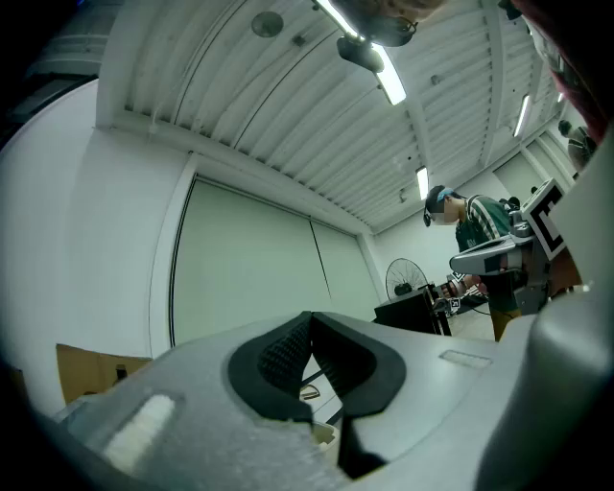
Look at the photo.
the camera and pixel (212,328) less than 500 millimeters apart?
Nope
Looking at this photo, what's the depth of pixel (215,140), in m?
1.227 meters
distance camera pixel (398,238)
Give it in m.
3.573 meters
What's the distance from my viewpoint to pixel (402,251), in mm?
3430 millimeters
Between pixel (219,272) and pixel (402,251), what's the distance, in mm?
4022 millimeters
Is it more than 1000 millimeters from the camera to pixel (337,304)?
Yep
